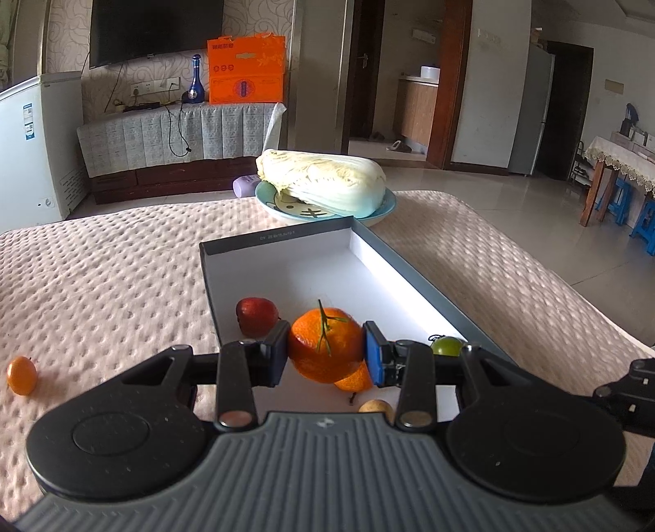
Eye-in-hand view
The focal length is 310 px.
Weighing the surface at <383, 109> against the surface at <234, 149> for camera distance, the nearer is the surface at <234, 149>.
The direct distance between the surface at <335, 44> and the surface at <580, 353> works out to 2.16 m.
Depth comparison of the surface at <335, 44> and the surface at <369, 134>: the farther is the surface at <369, 134>.
The camera is separated from the surface at <468, 68> by 2.02 m.
The estimated depth of the surface at <580, 353> from the camera is 0.23 m.
The surface at <383, 109> and the surface at <241, 33> are 2.13 m apart.
Straight-line distance, the surface at <468, 68> to the surface at <369, 134>: 1.48 m.
